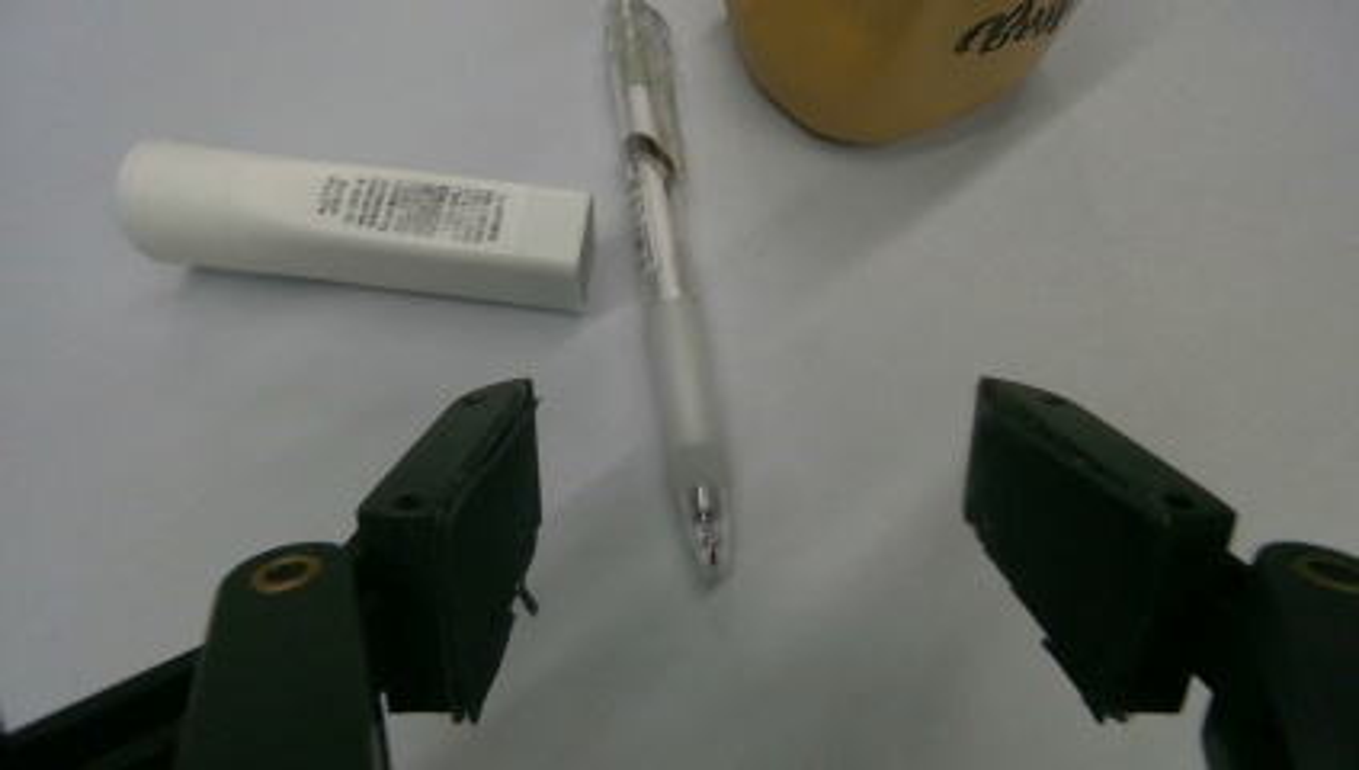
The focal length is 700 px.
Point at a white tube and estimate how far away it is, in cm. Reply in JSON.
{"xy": [350, 226], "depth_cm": 13.2}
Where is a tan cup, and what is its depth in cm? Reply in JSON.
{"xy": [895, 62], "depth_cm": 14.2}
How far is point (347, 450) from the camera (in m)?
0.138
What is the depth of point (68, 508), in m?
0.131
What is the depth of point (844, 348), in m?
0.151
